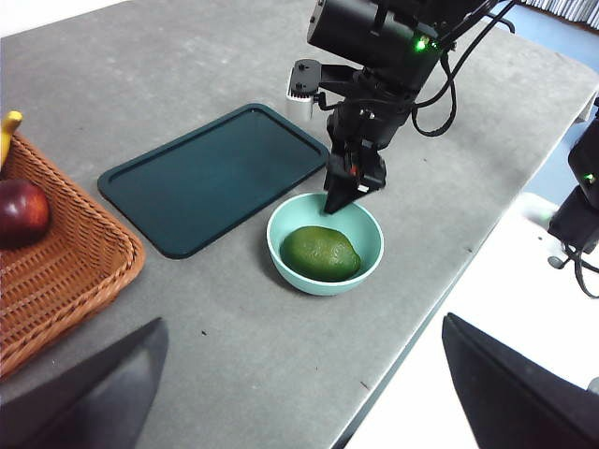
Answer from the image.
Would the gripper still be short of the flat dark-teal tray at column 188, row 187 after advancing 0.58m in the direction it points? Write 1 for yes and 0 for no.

0

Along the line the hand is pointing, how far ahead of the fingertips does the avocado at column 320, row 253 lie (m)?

Around 0.291m

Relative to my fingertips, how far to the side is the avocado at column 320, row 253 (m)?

Right: 0.013m

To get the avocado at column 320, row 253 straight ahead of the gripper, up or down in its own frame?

Down

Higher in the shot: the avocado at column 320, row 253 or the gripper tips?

The avocado at column 320, row 253

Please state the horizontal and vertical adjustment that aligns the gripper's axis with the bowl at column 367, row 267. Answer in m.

Right: 0.062m, down: 0.124m

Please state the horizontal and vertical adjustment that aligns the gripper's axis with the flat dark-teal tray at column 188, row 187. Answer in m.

Left: 0.146m, down: 0.069m

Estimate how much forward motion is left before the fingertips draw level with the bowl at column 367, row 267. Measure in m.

Around 0.292m

